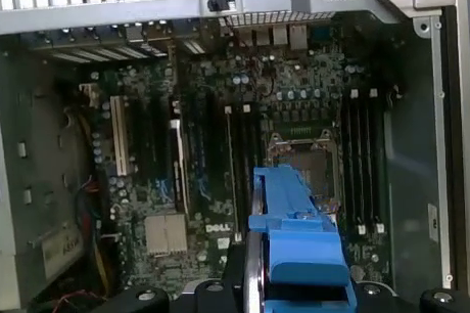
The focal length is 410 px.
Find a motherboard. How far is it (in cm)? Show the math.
Pixel: (166, 208)
Opposite edges: (96, 165), (383, 149)
Apparent size = √((383 − 96)² + (165 − 149)²) = 287 px
Actual size ≈ 32.0 cm
Distance from the camera = focal length × actual size ÷ apparent size = 410 × 32.0 ÷ 287 = 45.7 cm
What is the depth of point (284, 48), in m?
0.440
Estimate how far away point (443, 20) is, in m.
0.306
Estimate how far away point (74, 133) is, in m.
0.423
